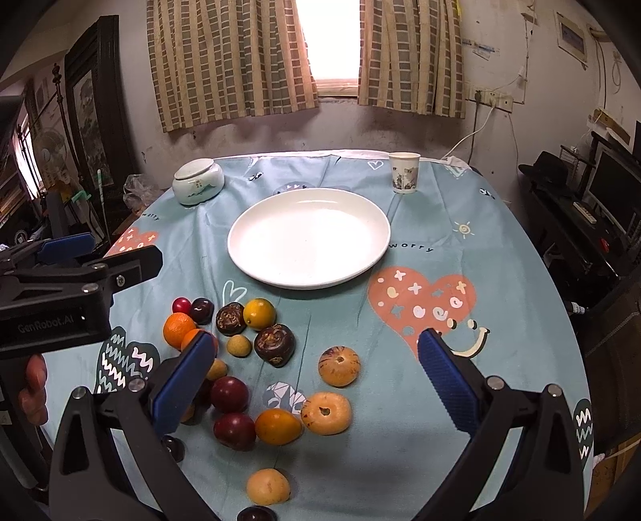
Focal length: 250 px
1. Does the surface at (155, 139) or the surface at (171, 370) sit farther from the camera?
surface at (155, 139)
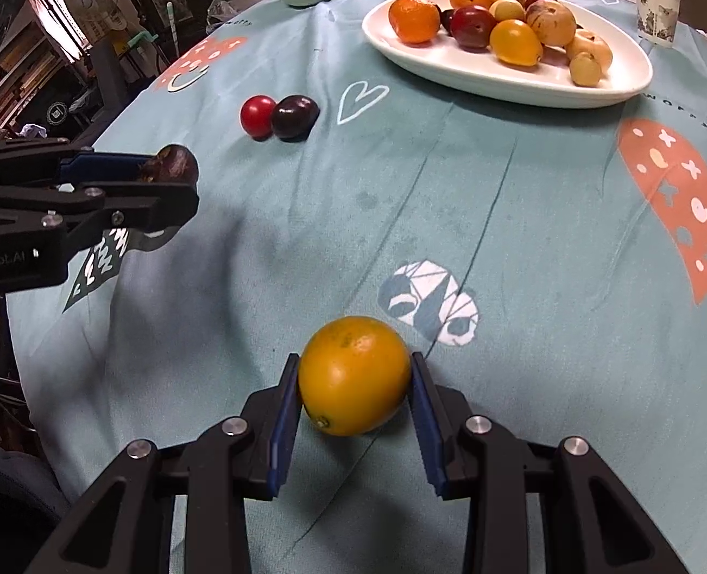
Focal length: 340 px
2. Does the surface at (403, 40) or the surface at (413, 161) sit farther from the camera?
surface at (403, 40)
